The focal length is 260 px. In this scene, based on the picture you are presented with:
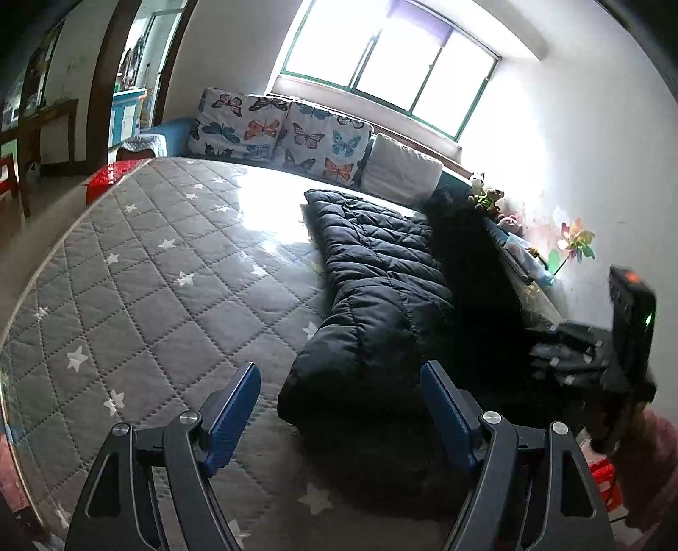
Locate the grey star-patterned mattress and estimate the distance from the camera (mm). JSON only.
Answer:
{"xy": [170, 271], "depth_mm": 238}

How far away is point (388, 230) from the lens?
0.423m

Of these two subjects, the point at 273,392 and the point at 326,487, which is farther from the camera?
the point at 273,392

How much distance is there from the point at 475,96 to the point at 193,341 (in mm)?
3592

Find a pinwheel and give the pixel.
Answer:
(572,244)

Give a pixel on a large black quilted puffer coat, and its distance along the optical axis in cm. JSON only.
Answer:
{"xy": [373, 271], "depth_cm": 29.9}

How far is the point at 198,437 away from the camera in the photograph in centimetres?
6.4

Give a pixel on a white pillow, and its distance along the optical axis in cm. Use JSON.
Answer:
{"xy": [398, 170], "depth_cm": 174.2}

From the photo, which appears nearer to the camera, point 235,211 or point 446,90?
point 235,211

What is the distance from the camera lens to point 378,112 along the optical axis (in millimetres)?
2145

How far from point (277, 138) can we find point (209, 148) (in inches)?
17.54

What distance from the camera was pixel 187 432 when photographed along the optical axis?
0.061m

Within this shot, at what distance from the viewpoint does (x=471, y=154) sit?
2388 millimetres

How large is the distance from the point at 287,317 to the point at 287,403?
0.112 meters

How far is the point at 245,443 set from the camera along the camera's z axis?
0.162 metres

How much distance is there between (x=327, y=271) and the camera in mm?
304

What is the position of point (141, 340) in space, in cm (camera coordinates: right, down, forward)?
(-17.3, 4.1, 17.6)

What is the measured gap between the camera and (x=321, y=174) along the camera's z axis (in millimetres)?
1598

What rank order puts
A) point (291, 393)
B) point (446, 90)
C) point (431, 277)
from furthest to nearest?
point (446, 90)
point (431, 277)
point (291, 393)

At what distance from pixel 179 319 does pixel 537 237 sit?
2301mm

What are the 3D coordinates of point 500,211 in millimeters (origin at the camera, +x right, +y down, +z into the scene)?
(1499, -763, 2020)
